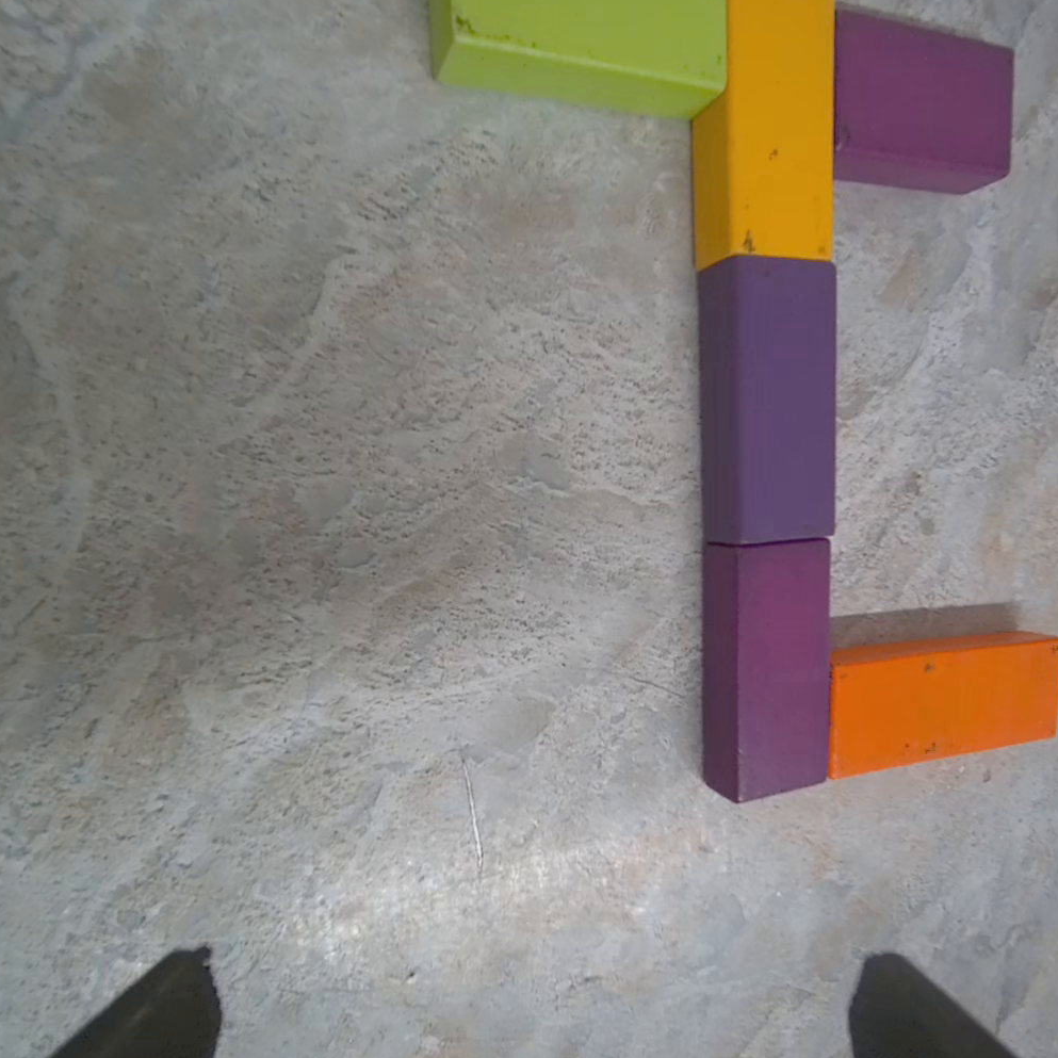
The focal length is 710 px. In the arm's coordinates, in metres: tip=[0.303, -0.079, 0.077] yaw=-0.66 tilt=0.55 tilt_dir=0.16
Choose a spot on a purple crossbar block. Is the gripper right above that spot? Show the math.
Purple crossbar block: pixel (921, 85)
Spot straight below the gripper: (426, 802)
Gap right in the image ≈ 0.115 m
Gap up in the image ≈ 0.153 m
Image right, in the arm's axes = (cos(yaw), sin(yaw)) = (cos(-0.66), sin(-0.66)) = (0.790, -0.613)
Image up, in the arm's axes = (-sin(yaw), cos(yaw)) = (0.613, 0.790)
Move = gap right × image right + gap up × image up = 0.115 × (0.790, -0.613) + 0.153 × (0.613, 0.790) = (0.185, 0.050) m
New position = tip + move = (0.303, -0.079) + (0.185, 0.050) = (0.488, -0.029) m
Distance to move = √(0.185² + 0.050²) = 0.192 m
Lined up (within 0.02 m)? 0.192 ≥ 0.02, so no
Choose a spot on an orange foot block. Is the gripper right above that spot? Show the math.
Orange foot block: pixel (934, 698)
Spot straight below the gripper: (426, 802)
Gap right in the image ≈ 0.133 m
Gap up in the image ≈ 0.012 m
Image right, in the arm's axes = (cos(yaw), sin(yaw)) = (cos(-0.66), sin(-0.66)) = (0.790, -0.613)
Image up, in the arm's axes = (-sin(yaw), cos(yaw)) = (0.613, 0.790)
Move = gap right × image right + gap up × image up = 0.133 × (0.790, -0.613) + 0.012 × (0.613, 0.790) = (0.112, -0.072) m
New position = tip + move = (0.303, -0.079) + (0.112, -0.072) = (0.415, -0.151) m
Distance to move = √(0.112² + (-0.072)²) = 0.133 m
Lined up (within 0.02 m)? 0.133 ≥ 0.02, so no
